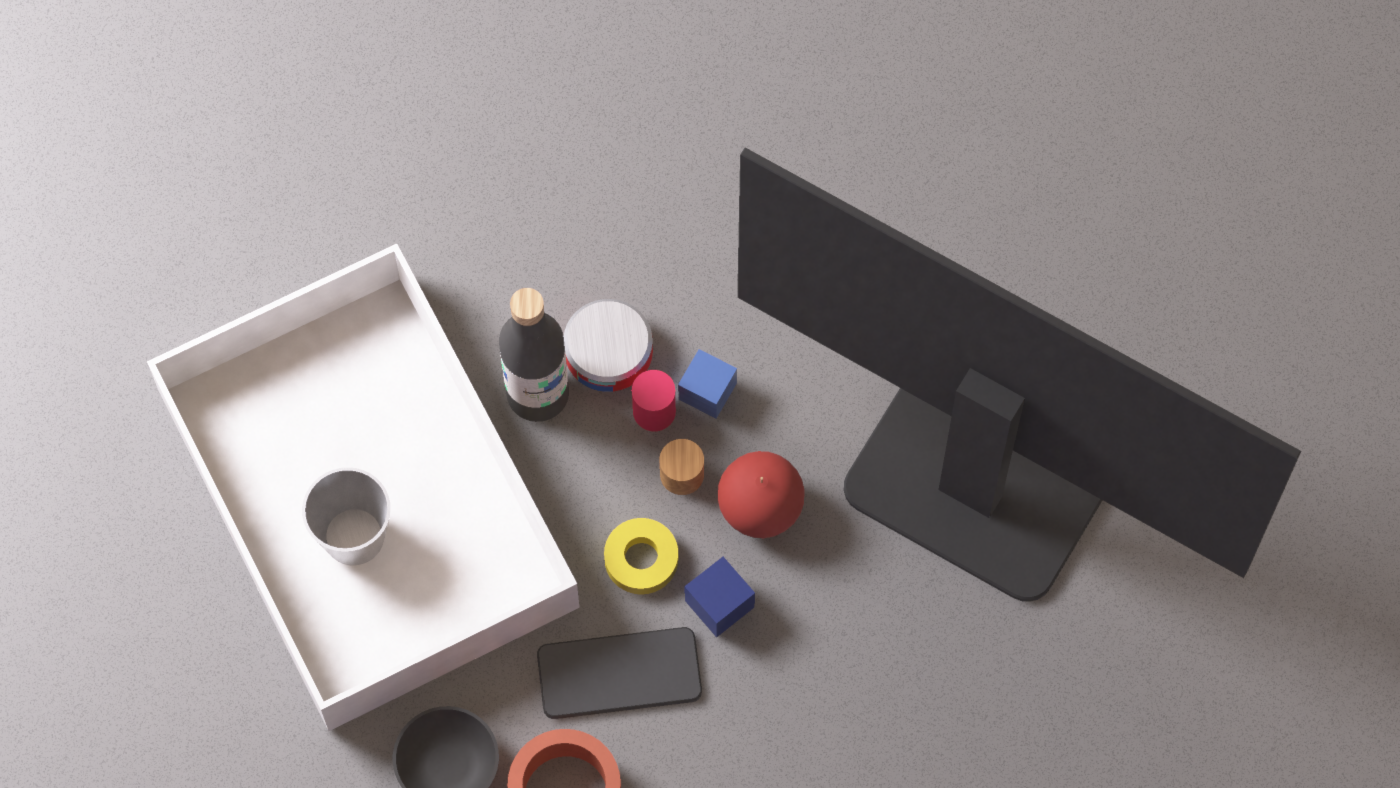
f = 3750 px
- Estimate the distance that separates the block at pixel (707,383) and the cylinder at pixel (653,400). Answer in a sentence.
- The Euclidean distance from the block at pixel (707,383) to the cylinder at pixel (653,400) measures 0.06 m.
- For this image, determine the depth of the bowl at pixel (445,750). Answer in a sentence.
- The image puts the bowl at pixel (445,750) at a depth of 3.46 m.
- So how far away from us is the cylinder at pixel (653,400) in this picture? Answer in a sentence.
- Looking through the camera, the cylinder at pixel (653,400) is about 3.52 m away.
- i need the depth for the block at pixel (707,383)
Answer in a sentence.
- The camera sees the block at pixel (707,383) at a depth of 3.55 m.
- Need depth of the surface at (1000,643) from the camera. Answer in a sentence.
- The surface at (1000,643) sits 3.50 m from the camera.
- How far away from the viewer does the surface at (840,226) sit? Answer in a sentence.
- Relative to the camera, the surface at (840,226) sits at a depth of 3.18 m.
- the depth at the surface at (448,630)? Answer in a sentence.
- From where the picture was taken, the surface at (448,630) is about 3.50 m away.
